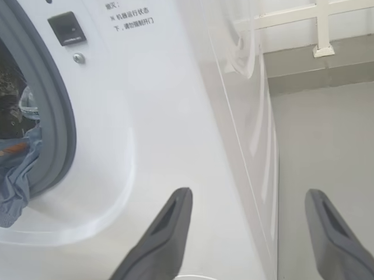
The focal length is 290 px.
measured depth of the surface at (321, 198) - 3.5 inches
the surface at (48, 253) camera range - 17.4 inches
farther object (the surface at (286, 146) | the surface at (331, 64)) - the surface at (331, 64)
